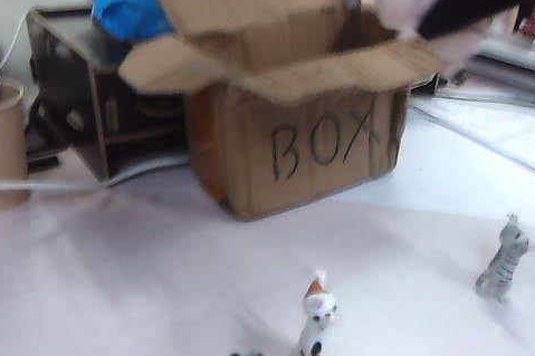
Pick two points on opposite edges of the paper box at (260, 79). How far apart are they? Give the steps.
Real span ~ 25.2 cm
Edges: (167, 13), (388, 170)
Span in pixels = sqrt((388 - 167)**2 + (170 - 13)**2) = 271 px
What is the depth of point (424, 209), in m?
0.46
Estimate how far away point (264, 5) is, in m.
0.48
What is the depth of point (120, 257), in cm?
38.2
